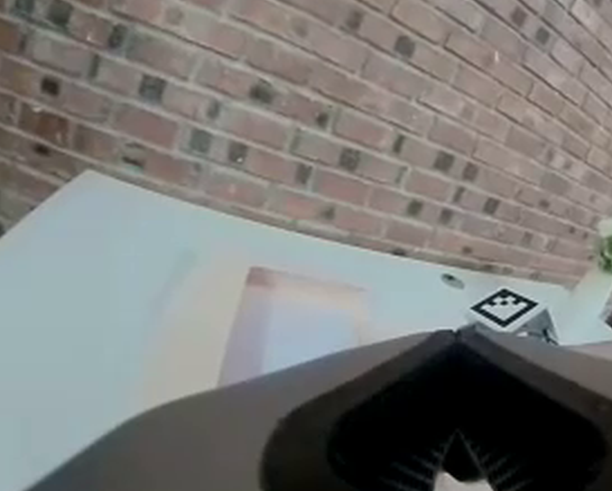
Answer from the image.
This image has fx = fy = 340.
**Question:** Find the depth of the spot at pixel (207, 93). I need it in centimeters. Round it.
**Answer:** 55 cm

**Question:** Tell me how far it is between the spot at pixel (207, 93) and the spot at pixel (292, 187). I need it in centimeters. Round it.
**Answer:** 22 cm

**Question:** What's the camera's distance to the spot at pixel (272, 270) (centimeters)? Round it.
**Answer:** 46 cm

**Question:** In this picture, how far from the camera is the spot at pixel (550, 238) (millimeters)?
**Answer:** 795 mm

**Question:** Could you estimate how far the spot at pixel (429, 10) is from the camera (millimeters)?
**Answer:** 482 mm

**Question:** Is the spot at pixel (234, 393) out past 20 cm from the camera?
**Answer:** No

